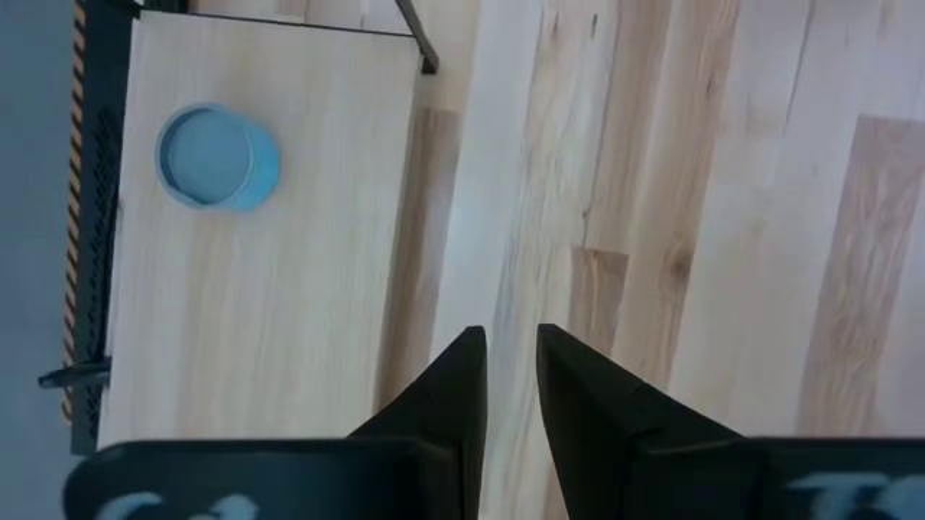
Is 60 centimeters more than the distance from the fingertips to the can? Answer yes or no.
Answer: Yes
